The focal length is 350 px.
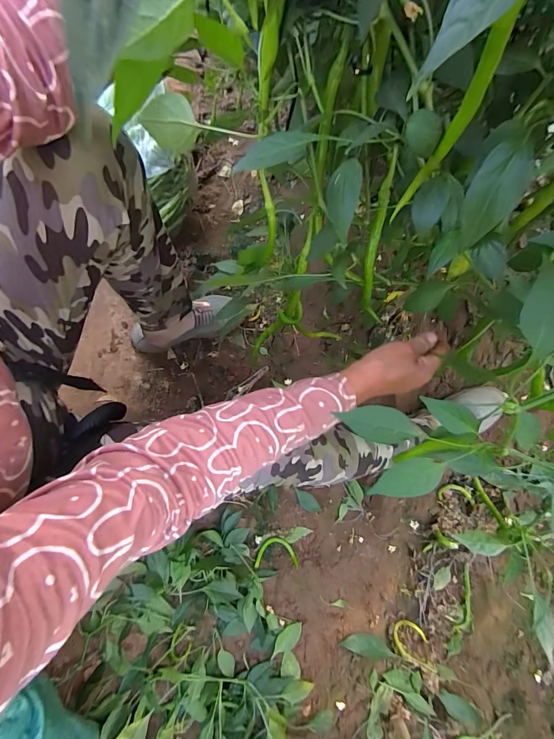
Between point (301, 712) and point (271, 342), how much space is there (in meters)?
0.680

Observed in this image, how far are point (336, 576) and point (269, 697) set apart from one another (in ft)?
0.741

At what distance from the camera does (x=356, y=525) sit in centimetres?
70.4

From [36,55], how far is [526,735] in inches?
43.39

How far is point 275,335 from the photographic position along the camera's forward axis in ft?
2.541

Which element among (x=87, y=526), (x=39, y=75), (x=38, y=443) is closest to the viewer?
(x=87, y=526)

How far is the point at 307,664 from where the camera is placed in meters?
0.646

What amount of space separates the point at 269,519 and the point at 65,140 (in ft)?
2.132

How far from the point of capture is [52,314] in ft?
1.290

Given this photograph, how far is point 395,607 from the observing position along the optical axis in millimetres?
674

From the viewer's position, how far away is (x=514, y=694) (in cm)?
61.8

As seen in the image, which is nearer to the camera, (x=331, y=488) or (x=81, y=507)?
(x=81, y=507)

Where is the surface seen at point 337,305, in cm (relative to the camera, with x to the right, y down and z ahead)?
(13.2, -14.0, 77.9)

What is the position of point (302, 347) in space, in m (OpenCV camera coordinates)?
(0.054, -0.046, 0.750)

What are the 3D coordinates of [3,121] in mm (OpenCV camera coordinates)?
(-193, -174, 250)

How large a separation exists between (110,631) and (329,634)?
397 millimetres

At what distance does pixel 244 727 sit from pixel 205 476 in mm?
595

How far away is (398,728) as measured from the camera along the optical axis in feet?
1.996

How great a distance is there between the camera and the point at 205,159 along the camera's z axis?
86.4 cm

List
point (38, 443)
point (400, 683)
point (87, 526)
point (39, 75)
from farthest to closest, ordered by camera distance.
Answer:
point (400, 683) → point (38, 443) → point (39, 75) → point (87, 526)

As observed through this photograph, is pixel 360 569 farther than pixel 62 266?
Yes

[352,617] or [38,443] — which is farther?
[352,617]

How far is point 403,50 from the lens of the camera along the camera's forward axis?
253 mm
